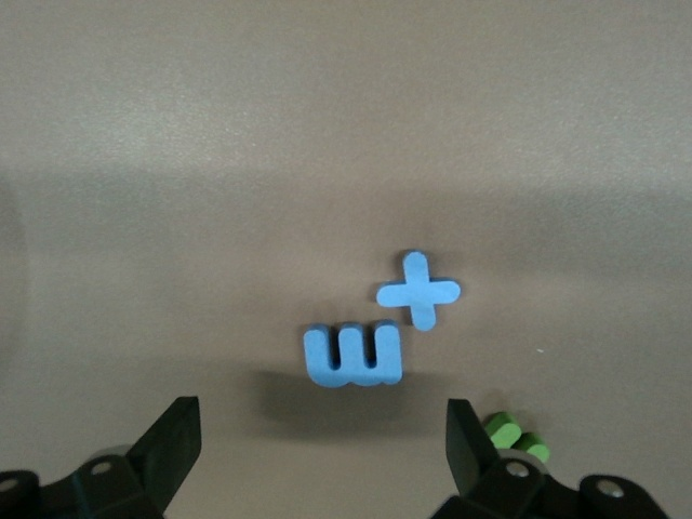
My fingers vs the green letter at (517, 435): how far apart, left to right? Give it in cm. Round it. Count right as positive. 8
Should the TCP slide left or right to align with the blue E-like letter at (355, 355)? right
